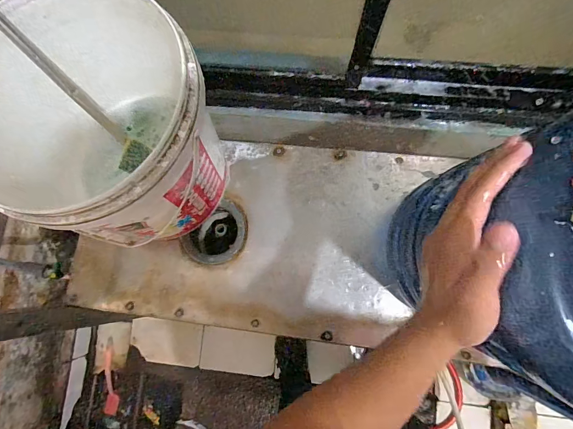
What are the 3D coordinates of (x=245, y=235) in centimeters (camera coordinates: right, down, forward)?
(-8.1, 4.1, 65.5)

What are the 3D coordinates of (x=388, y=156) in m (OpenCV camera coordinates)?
(0.196, -0.111, 0.676)

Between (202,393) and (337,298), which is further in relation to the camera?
(202,393)

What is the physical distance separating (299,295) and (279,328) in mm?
71

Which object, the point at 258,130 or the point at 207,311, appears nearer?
the point at 207,311

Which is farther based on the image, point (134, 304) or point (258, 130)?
point (258, 130)

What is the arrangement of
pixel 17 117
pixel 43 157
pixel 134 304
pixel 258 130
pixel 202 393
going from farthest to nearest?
pixel 202 393
pixel 258 130
pixel 134 304
pixel 43 157
pixel 17 117

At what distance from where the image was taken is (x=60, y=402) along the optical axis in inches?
43.06

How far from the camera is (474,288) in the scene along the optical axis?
0.265 m

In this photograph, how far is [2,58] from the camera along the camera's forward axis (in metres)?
0.453

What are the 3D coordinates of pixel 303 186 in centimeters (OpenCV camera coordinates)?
(3.1, -5.4, 66.6)

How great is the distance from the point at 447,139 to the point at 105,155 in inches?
27.13

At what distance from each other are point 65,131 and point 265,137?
16.59 inches

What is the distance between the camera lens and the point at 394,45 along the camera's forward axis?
948 mm

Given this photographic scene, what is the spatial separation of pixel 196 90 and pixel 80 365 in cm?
125.6

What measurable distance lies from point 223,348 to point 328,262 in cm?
83.8

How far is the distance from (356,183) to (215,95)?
32.6cm

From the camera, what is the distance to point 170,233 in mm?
570

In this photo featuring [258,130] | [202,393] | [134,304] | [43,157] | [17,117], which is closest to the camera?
[17,117]

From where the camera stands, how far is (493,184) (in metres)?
0.272

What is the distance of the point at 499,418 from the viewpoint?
3.855 ft

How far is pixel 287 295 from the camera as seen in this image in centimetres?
63.6

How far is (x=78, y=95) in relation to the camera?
1.621ft
